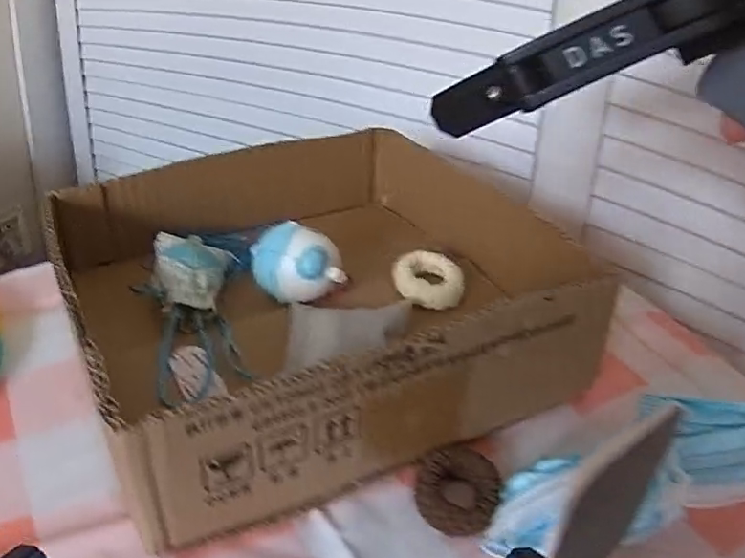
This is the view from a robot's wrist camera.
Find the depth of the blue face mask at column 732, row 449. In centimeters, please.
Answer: 26.7 cm.
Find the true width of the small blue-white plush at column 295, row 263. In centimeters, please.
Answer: About 4.8 cm.
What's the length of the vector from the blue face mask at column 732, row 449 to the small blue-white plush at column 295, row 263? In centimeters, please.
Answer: That's roughly 24.7 cm.
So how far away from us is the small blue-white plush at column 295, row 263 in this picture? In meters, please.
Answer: Close to 0.392 m.
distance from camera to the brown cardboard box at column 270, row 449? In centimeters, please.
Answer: Estimated at 28.4 cm.
